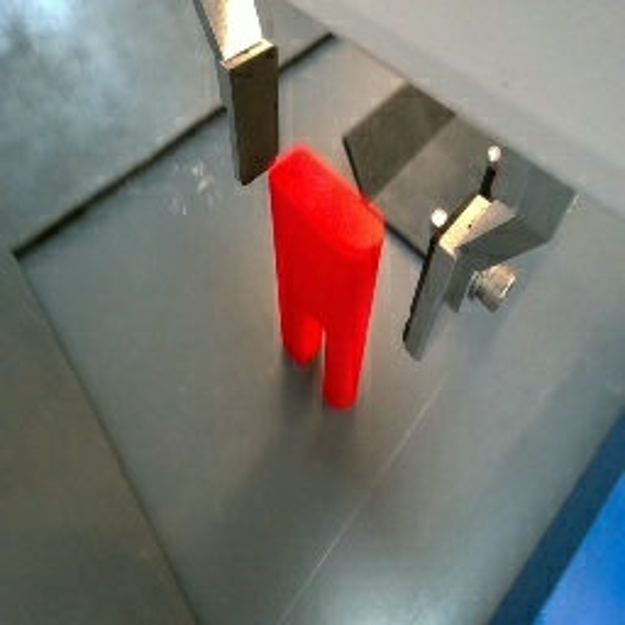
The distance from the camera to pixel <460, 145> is 31.0 cm.
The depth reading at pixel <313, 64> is 37.6 cm.
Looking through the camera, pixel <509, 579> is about 18.1 cm away.
